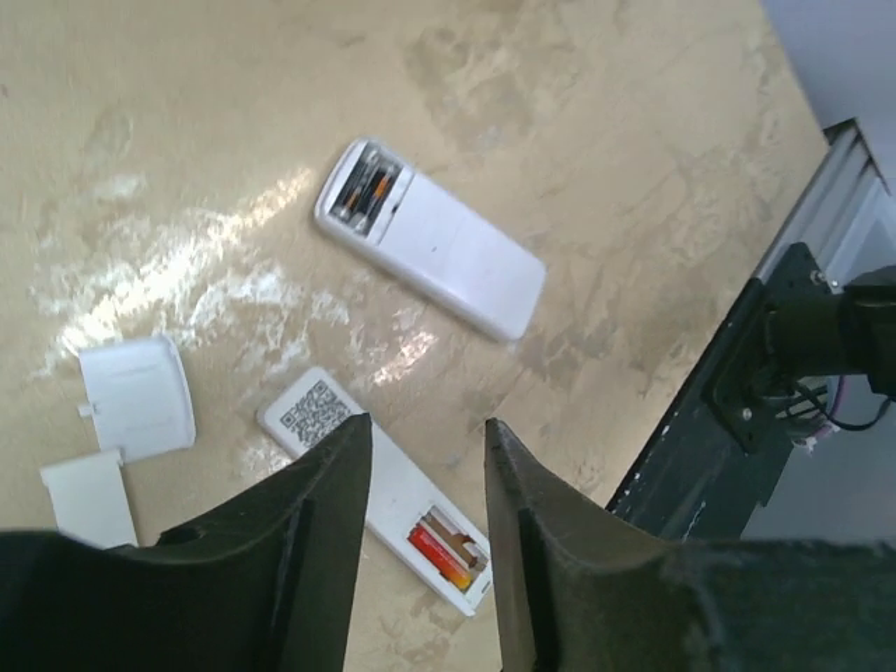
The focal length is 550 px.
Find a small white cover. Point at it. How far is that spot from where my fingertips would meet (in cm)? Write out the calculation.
Where the fingertips would meet: pixel (426, 430), depth ≈ 14.8 cm
Small white cover: pixel (135, 381), depth ≈ 22.4 cm
Forward = object depth - fingertip depth = 22.4 - 14.8 = 7.6 cm
Right of the fingertips ≈ -12.5 cm
Down from the fingertips ≈ -0.7 cm
Distance = sqrt(forward^2 + right^2 + down^2) = sqrt(7.6^2 + (-12.5)^2 + (-0.7)^2) = 14.6 cm
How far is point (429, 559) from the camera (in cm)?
26.6
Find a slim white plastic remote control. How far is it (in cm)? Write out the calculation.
Pixel: (378, 206)
Edge pixels: (332, 174), (534, 308)
Size in pixels = sqrt((534 - 332)^2 + (308 - 174)^2) = 242 px
Physical size ≈ 13.1 cm
Depth = focal length * physical size / size in pixels = 550 * 13.1 / 242 = 29.8 cm
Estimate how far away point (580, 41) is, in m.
0.379
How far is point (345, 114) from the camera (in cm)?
28.4
